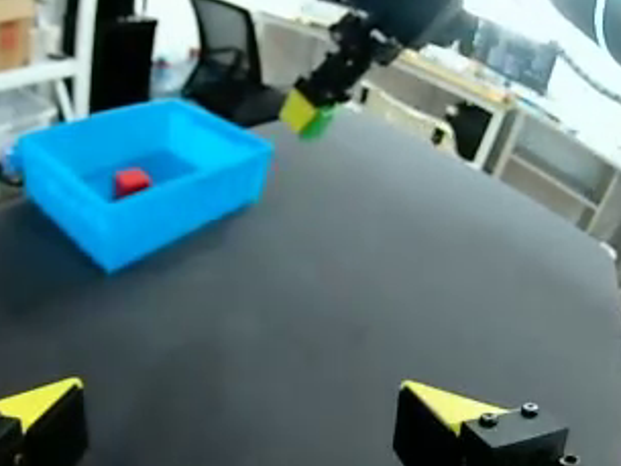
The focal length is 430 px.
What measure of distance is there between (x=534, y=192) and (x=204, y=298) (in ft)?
9.75

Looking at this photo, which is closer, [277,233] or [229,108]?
[277,233]

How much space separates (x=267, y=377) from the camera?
0.30 metres

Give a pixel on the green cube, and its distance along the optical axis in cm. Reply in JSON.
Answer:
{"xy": [320, 112], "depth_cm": 31.3}

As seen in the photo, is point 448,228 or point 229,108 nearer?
point 448,228

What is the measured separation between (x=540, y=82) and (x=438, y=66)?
2.484 feet

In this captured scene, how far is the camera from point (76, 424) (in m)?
0.09

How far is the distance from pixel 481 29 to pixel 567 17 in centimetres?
284.2

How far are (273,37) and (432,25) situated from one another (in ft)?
10.28

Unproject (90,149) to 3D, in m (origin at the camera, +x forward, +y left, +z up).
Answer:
(0.434, 0.246, 0.096)

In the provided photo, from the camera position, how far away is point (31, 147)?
34.0 centimetres

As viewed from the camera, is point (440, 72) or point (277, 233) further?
point (440, 72)

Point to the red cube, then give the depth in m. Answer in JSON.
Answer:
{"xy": [131, 178], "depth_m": 0.413}

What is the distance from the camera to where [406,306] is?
16.84 inches

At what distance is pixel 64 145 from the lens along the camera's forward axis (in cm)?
40.0

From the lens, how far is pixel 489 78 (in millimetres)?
2681

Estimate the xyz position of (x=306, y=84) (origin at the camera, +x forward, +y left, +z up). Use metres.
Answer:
(0.303, 0.001, 0.109)

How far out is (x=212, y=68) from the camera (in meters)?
1.78

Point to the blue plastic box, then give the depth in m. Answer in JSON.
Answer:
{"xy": [70, 196], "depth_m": 0.323}

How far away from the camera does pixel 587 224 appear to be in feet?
8.24
